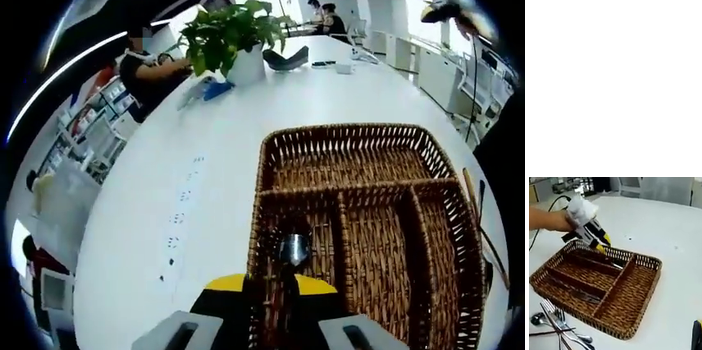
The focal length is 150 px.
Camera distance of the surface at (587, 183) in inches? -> ~179.4 inches
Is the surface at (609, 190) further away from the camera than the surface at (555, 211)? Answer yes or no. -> Yes
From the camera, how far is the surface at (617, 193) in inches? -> ~154.6 inches
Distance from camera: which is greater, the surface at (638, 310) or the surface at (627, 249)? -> The surface at (627, 249)
